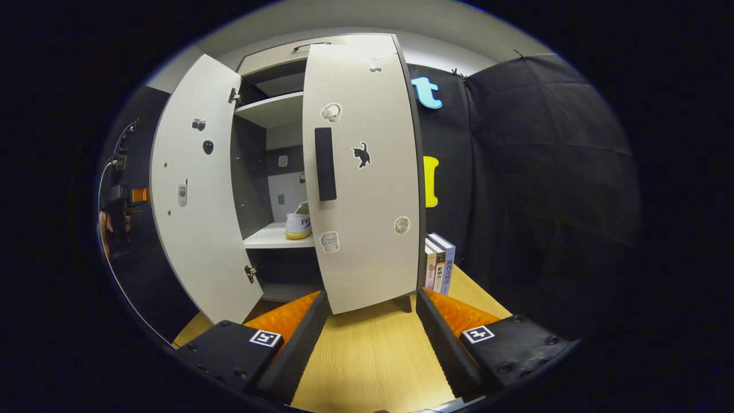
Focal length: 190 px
### So how far away from us is the shoe cabinet at pixel (274, 103) in this picture? Answer in centimeters. Roughly is fine. Just the number.
40

### How far is it from the shelf at pixel (278, 237) over to the shoe cabinet at pixel (274, 103)? Answer in centimeters. Roughly is fine. Just the number.
45

### I'd like the distance from the camera to the point at (334, 310). Answer in centimeters. Roughly is fine. Just the number.
39

### Give an estimate of the distance between the point at (494, 121) and the point at (232, 249). Answer in centimeters. Roughly is fine. Just the number.
131

